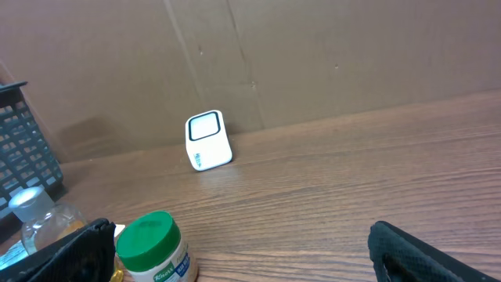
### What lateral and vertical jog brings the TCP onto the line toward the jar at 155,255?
To aim the arm at the jar at 155,255, jog it 9.5 cm to the left and 14.2 cm down.

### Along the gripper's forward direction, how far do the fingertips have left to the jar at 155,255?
The forward distance from the fingertips along the tool axis to the jar at 155,255 is 11.1 cm.

